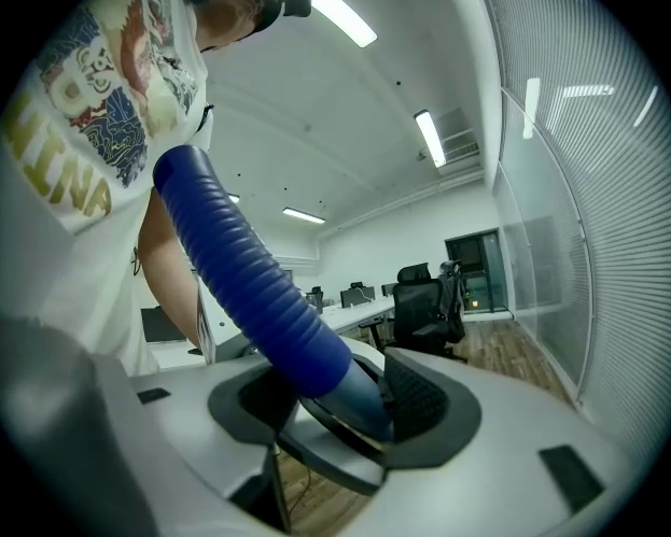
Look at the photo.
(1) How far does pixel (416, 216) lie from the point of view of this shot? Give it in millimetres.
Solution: 3697mm
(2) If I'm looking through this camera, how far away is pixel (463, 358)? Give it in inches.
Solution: 62.0in
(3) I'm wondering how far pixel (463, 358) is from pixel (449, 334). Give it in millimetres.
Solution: 624mm
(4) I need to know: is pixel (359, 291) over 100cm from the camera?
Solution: yes
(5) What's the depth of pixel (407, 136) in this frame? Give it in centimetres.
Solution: 243.1cm
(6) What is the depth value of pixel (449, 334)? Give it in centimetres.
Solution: 144.8cm
